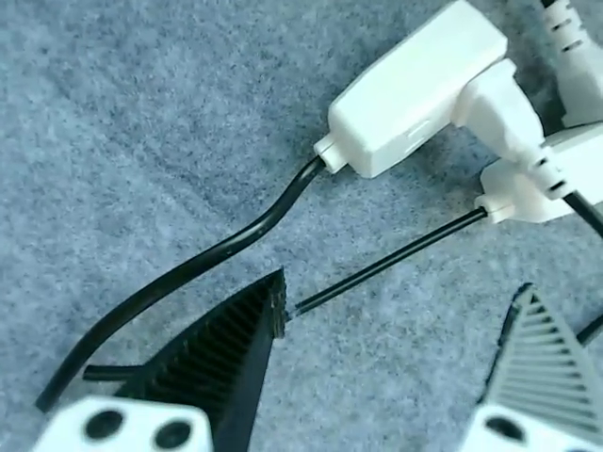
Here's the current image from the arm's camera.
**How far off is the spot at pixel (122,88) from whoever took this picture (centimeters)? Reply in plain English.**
I'd estimate 13.0 cm.

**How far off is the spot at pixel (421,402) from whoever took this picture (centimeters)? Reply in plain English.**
I'd estimate 15.4 cm.

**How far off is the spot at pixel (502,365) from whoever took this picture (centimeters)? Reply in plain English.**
I'd estimate 8.7 cm.

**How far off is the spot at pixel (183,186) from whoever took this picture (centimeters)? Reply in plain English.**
I'd estimate 13.6 cm.

